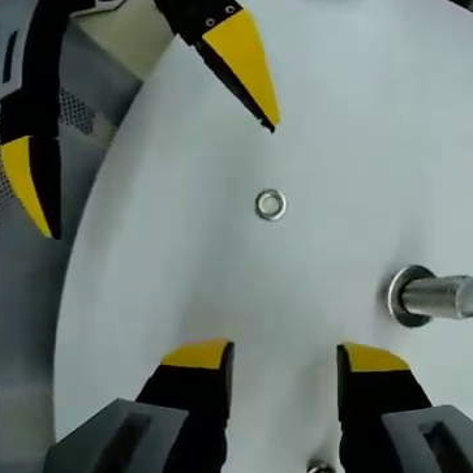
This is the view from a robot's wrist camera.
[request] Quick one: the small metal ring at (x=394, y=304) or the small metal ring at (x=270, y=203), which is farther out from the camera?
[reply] small metal ring at (x=270, y=203)
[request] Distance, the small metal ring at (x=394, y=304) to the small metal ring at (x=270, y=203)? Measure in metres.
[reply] 0.096
